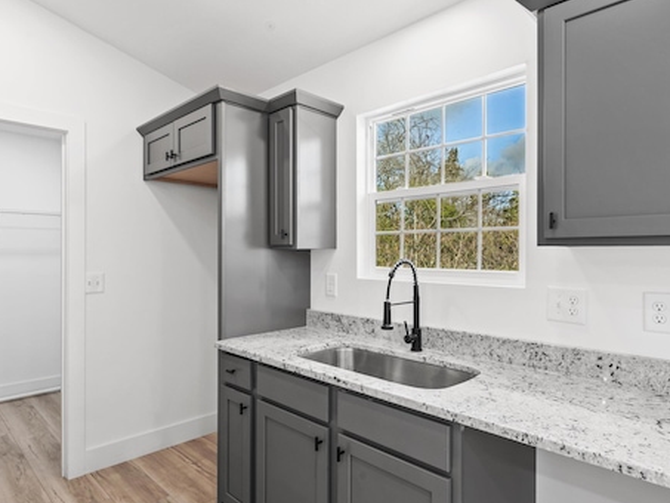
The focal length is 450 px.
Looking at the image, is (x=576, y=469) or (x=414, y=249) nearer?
(x=576, y=469)

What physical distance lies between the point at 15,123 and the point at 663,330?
3.18 meters

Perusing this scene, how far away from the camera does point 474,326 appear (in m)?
1.99

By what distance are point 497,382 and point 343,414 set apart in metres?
0.56

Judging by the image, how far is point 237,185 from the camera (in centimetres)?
236

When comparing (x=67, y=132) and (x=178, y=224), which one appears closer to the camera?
(x=67, y=132)

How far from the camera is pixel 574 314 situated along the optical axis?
1689 millimetres

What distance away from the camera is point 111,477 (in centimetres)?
264

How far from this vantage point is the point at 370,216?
253cm

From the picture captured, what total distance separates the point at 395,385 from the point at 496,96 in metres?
1.37

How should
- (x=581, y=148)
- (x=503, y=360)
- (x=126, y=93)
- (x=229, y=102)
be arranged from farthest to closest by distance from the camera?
1. (x=126, y=93)
2. (x=229, y=102)
3. (x=503, y=360)
4. (x=581, y=148)

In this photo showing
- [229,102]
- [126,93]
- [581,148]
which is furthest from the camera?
[126,93]

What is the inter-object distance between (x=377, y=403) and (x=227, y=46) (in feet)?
7.28

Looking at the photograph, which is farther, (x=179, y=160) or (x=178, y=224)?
(x=178, y=224)

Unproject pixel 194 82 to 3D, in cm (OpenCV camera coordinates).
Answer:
(-98, -117, 308)

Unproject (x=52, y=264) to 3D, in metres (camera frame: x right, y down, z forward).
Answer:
(-2.70, 0.12, 4.18)

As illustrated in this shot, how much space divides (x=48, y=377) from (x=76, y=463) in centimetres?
193

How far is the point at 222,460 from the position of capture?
2.20m

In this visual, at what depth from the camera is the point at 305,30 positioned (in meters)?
2.42

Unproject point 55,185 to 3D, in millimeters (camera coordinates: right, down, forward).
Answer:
(-2680, -629, 4207)

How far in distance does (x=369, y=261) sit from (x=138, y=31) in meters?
1.93

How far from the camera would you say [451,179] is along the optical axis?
7.29ft

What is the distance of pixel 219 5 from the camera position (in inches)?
91.8
